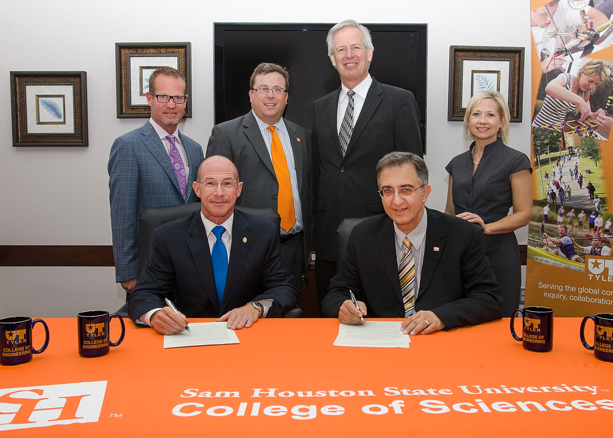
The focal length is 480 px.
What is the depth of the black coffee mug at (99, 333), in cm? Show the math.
Edges: (77, 333), (124, 333)
Physical span ~ 12.9 cm
Span in the image = 124 - 77 = 47 px
Depth = focal length * physical span / span in the image = 480 * 12.9 / 47 = 131.7 cm
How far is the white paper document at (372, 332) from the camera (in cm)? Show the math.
Edges: (335, 339), (410, 341)
Physical span ~ 23.3 cm
Span in the image = sqrt((410 - 335)**2 + (341 - 339)**2) = 75 px
Depth = focal length * physical span / span in the image = 480 * 23.3 / 75 = 149.1 cm
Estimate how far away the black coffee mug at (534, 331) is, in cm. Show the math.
Edges: (532, 306), (532, 350)
Physical span ~ 12.5 cm
Span in the image = 350 - 306 = 44 px
Depth = focal length * physical span / span in the image = 480 * 12.5 / 44 = 136.4 cm
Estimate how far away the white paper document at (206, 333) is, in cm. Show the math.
Edges: (164, 336), (234, 331)
Physical span ~ 21.8 cm
Span in the image = sqrt((234 - 164)**2 + (336 - 331)**2) = 70 px
Depth = focal length * physical span / span in the image = 480 * 21.8 / 70 = 149.5 cm
